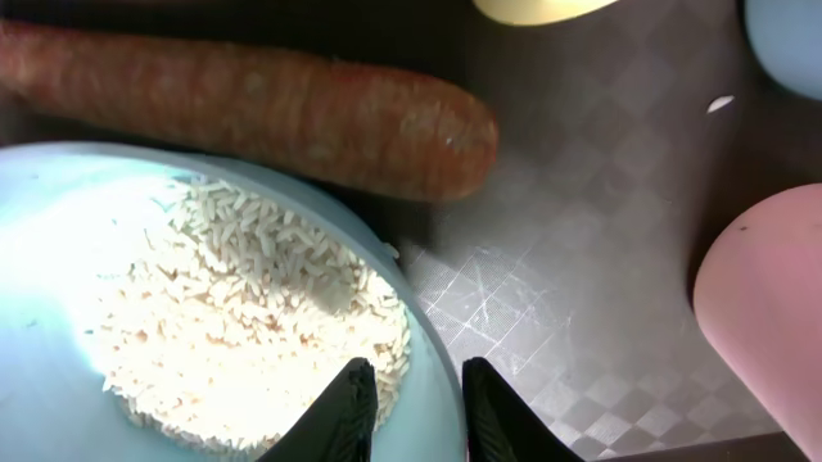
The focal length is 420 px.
Question: To land on the bowl seen at (x=69, y=181), should the rice move up or down on screen?
Answer: up

Question: Can you confirm whether the rice is to the right of the gripper? Answer yes or no.
Answer: no

Question: Seen in this image, does the gripper lie right or left of the bowl seen at (x=69, y=181)?
Answer: right

